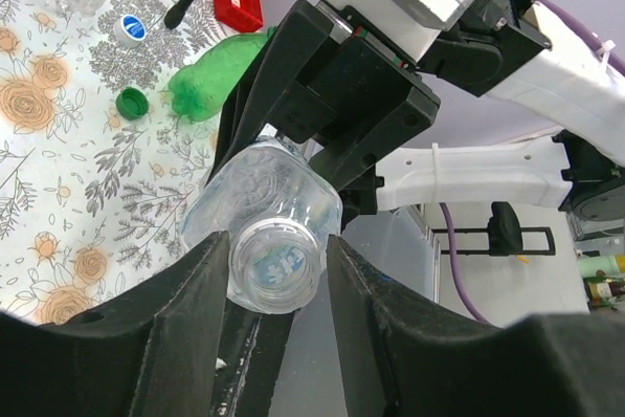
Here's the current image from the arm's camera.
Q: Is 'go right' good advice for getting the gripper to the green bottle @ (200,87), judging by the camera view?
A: no
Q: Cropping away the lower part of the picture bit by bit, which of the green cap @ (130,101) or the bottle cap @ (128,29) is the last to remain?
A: the bottle cap
